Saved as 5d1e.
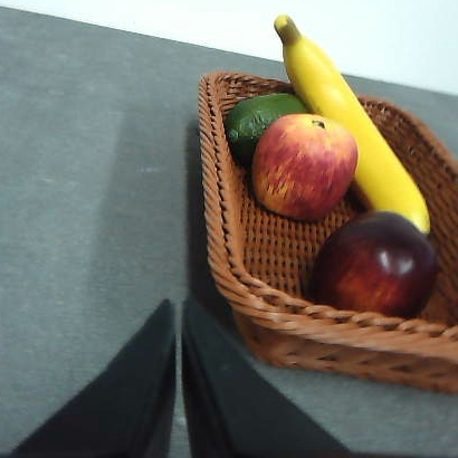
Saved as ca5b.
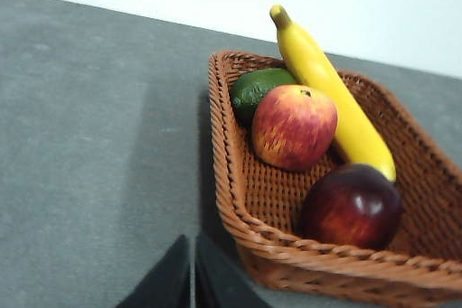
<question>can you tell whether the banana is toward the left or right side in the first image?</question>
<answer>Right.</answer>
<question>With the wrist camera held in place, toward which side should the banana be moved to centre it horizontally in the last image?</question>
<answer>Left.</answer>
